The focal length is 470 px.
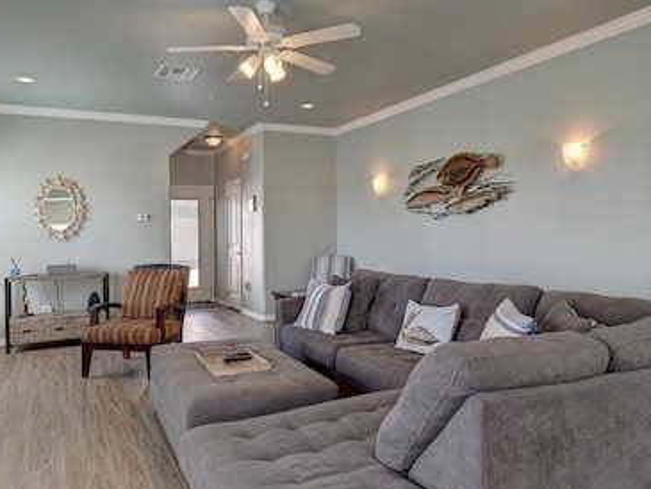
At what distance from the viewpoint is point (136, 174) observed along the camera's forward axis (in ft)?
18.2

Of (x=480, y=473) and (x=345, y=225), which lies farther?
(x=345, y=225)

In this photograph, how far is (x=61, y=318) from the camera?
4.76m

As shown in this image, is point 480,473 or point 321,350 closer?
point 480,473

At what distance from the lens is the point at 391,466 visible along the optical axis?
1530mm

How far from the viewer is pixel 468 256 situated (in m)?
4.94

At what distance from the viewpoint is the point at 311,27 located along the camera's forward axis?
137 inches

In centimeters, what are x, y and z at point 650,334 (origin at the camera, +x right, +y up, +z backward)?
(108, -31, -176)

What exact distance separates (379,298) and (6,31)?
11.4 ft

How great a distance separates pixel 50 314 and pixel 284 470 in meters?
4.29

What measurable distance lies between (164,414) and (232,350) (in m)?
0.57

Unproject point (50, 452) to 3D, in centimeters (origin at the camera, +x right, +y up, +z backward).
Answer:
(-157, -119, -247)

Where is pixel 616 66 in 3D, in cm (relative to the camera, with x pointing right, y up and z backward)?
(207, 128, -378)

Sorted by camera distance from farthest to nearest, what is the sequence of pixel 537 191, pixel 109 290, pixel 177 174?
pixel 177 174 → pixel 109 290 → pixel 537 191

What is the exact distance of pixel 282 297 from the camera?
4830mm

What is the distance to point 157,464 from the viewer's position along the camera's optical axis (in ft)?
7.88

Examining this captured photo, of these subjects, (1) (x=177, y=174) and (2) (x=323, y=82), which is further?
(1) (x=177, y=174)

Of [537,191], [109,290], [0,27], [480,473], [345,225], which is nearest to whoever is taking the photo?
[480,473]

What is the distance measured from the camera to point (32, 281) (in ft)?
16.2

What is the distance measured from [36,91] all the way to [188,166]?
3.78m

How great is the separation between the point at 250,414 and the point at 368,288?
197 centimetres

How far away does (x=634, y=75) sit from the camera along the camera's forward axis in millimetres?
3683

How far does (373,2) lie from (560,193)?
7.23 ft
